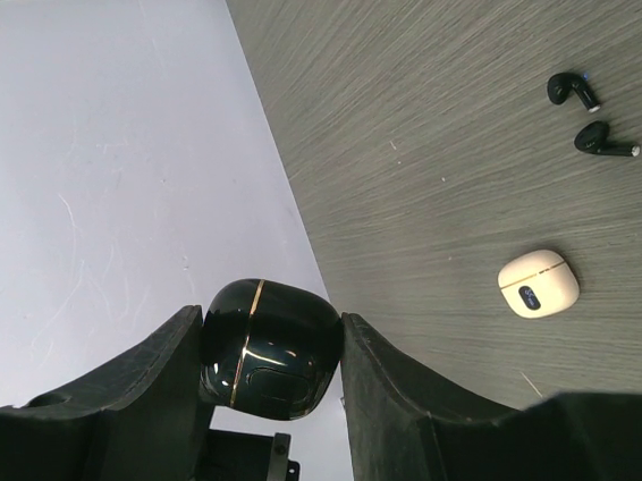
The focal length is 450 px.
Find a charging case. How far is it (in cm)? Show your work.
Location: (540, 286)
Endpoints: (506, 301), (570, 269)
Size in pixels = sqrt((570 - 506)^2 + (301 - 269)^2) = 72 px
True size ≈ 4.9 cm
Depth = focal length * true size / size in pixels = 450 * 4.9 / 72 = 30.6 cm
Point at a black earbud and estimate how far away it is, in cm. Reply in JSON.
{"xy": [567, 82], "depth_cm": 25.7}
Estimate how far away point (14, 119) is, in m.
0.591
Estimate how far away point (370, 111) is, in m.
0.431
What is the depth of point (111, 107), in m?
0.635
